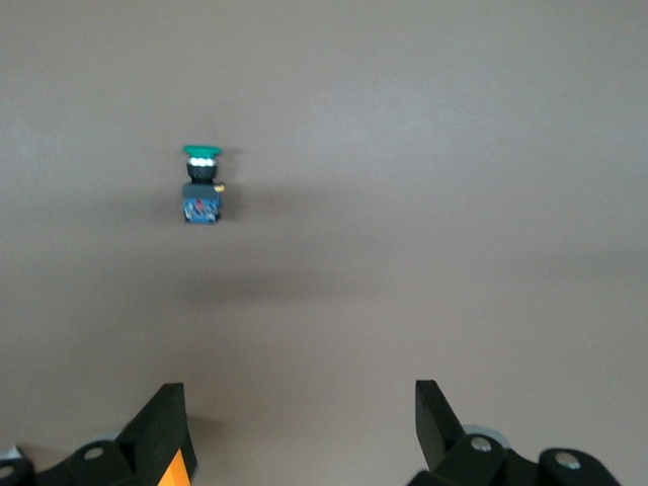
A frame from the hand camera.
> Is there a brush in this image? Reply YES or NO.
NO
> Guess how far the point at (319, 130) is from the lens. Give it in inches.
~16.2 inches
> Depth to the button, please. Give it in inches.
~15.8 inches
